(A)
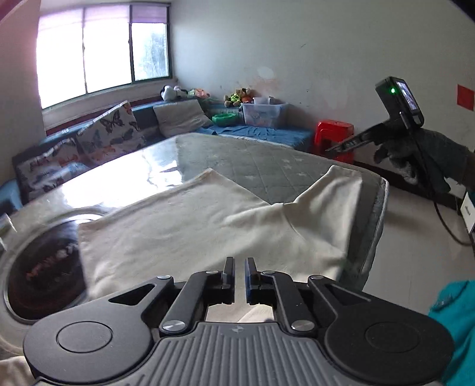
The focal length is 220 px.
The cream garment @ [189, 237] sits 0.28 m from the camera.
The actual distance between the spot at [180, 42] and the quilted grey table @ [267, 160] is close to 3.14 m.
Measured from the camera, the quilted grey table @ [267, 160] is 0.51 m away.
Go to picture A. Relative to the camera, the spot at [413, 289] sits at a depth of 0.88 m.
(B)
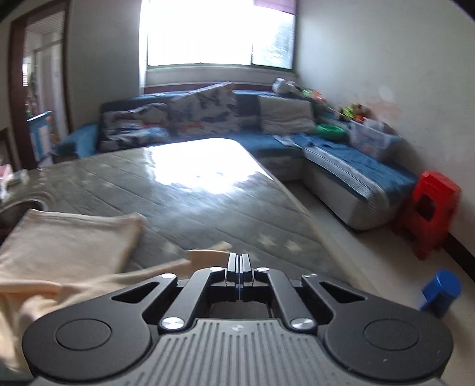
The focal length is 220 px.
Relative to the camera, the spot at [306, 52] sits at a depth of 2.36 m.
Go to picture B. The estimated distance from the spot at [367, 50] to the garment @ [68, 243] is 2.50 m.
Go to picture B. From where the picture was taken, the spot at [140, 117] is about 1.65 m away.
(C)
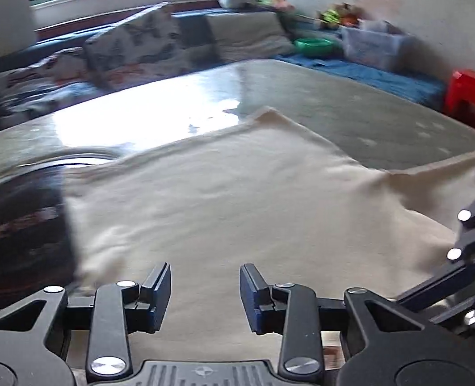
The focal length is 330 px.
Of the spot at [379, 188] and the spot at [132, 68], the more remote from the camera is the spot at [132, 68].
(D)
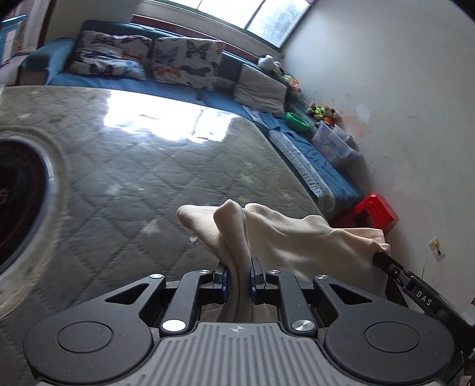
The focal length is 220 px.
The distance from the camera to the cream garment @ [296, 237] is 0.20 m.
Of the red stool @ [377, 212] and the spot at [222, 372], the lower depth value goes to the spot at [222, 372].
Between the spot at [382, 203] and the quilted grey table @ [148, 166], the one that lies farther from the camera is the spot at [382, 203].
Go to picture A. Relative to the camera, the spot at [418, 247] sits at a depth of 1.13 m.
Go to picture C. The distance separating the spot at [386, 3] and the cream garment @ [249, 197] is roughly 2.27 m.
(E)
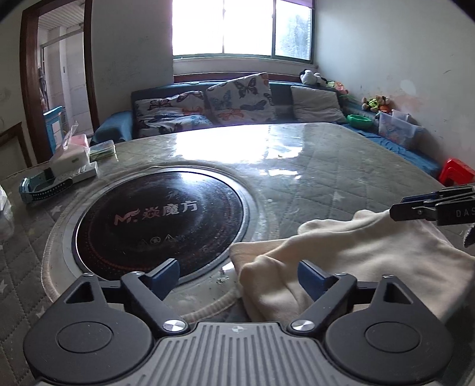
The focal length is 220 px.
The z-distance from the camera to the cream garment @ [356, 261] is 0.17 m.
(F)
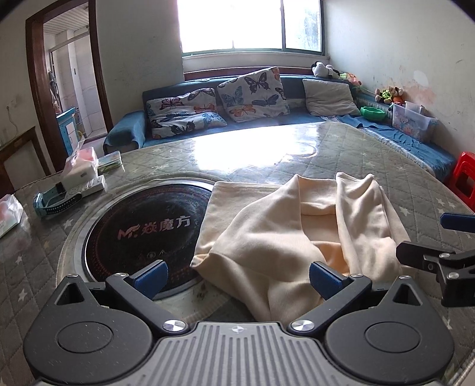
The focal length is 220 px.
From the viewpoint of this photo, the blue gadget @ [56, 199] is 0.35 m away.
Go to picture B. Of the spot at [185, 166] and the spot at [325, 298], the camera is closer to the spot at [325, 298].
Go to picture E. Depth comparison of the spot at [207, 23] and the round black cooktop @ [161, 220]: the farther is the spot at [207, 23].
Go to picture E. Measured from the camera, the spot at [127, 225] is 0.25 m away.
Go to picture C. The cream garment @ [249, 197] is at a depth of 0.29 m.
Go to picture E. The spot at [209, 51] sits 2.23 m from the camera.
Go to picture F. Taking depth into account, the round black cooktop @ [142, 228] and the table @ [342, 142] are 0.50 m apart.
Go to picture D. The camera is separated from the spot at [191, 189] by 0.31 m.
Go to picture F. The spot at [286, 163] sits 0.42 m from the camera.
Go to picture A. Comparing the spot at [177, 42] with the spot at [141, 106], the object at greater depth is the spot at [177, 42].
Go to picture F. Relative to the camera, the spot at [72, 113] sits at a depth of 2.45 m.
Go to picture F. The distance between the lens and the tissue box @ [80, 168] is 0.38 m.
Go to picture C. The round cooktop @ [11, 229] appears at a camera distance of 0.27 m.
